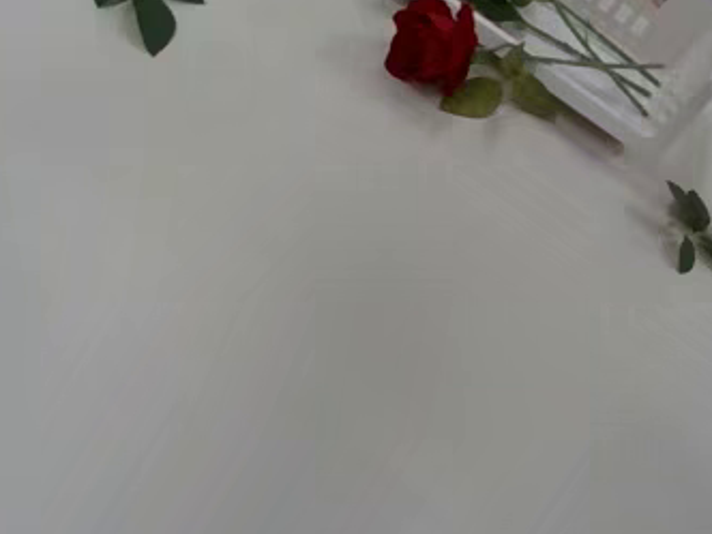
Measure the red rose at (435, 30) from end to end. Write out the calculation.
Physical span ≈ 7.5 cm
Edges: (419, 82), (445, 2)
Apparent span = √((445 − 419)² + (82 − 2)²) = 84 px
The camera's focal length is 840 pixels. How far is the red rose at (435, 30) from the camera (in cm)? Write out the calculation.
Depth = focal length × physical span ÷ apparent span = 840 × 7.5 ÷ 84 = 75.0 cm
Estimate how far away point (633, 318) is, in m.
0.691
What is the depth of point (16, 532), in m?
0.387
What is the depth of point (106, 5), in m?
0.665
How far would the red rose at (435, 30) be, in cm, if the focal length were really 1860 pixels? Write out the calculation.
Depth = focal length × physical span ÷ apparent span = 1860 × 7.5 ÷ 84 = 166.1 cm
